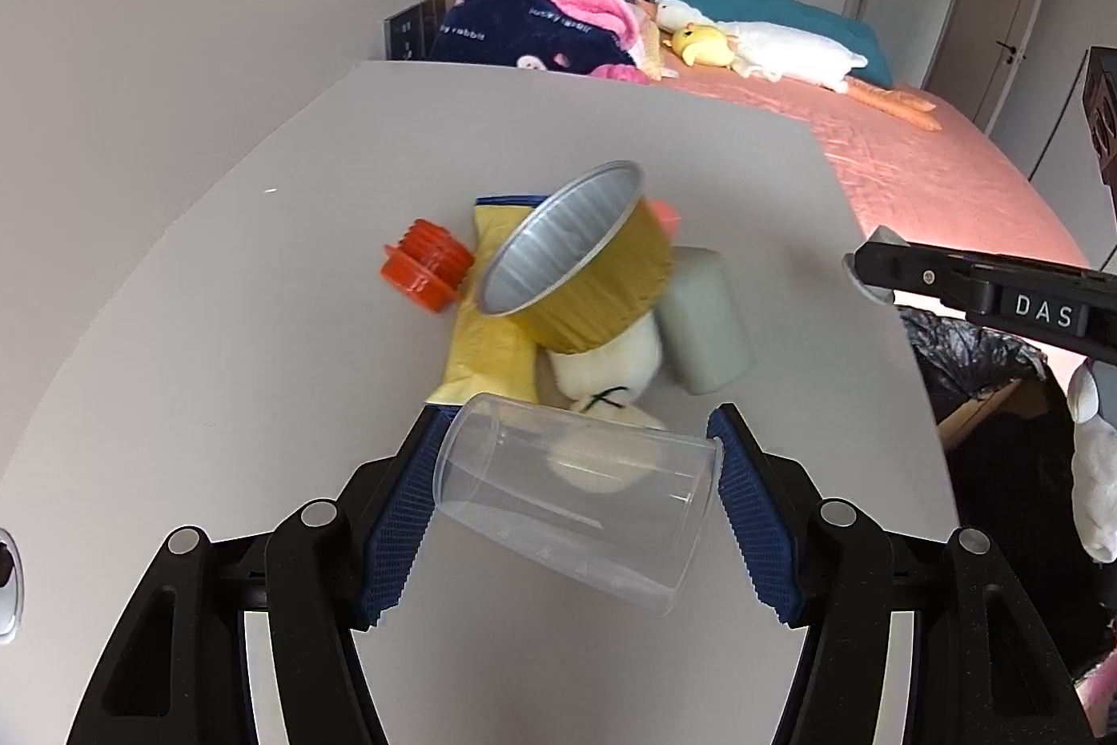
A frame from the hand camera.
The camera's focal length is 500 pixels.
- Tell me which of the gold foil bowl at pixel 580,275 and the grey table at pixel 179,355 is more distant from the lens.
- The grey table is further away.
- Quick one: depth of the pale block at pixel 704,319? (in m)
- About 0.188 m.
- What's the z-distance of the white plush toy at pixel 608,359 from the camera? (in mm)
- I'd estimate 185 mm.
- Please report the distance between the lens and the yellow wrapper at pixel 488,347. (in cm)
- Close to 19.4 cm.
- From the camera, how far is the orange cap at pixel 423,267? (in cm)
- I'd say 20.6 cm.
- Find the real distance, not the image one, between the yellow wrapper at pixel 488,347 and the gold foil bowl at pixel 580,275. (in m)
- Looks like 0.060 m.
